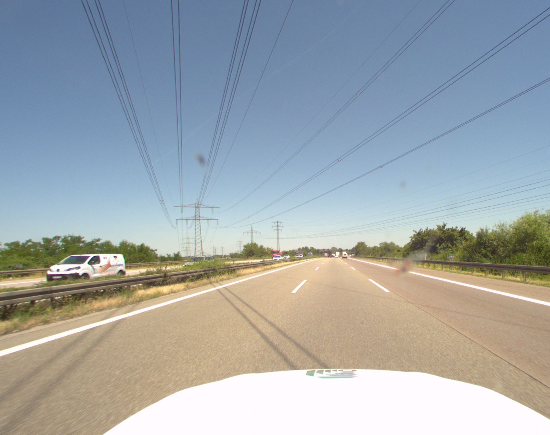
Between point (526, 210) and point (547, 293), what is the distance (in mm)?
17494

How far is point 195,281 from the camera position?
706 inches

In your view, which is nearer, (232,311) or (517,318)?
(517,318)

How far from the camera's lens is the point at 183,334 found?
253 inches

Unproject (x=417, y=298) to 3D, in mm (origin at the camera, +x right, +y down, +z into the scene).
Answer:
(4701, 2634, 9483)

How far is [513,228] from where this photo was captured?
2271cm

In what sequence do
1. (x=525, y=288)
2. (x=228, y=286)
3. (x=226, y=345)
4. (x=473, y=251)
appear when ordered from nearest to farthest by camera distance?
(x=226, y=345) → (x=525, y=288) → (x=228, y=286) → (x=473, y=251)

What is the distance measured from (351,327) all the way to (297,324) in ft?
4.02

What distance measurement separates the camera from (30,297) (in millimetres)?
9058

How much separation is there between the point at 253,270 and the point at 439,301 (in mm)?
21137

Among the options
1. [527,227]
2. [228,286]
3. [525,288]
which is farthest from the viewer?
[527,227]

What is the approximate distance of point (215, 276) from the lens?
21354 millimetres

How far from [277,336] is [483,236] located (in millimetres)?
26534

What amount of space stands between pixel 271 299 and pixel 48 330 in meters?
5.79

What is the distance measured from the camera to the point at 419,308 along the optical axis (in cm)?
780

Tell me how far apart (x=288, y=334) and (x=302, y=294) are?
6.00 metres

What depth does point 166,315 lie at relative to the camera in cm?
869

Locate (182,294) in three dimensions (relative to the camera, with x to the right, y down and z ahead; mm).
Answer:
(-3617, 3132, 13202)

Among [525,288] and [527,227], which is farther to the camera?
[527,227]

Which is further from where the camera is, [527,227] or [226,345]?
[527,227]

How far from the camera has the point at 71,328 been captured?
7.50m

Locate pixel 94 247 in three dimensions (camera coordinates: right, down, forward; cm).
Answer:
(-2351, 424, 4613)

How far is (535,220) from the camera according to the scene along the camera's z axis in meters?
19.7
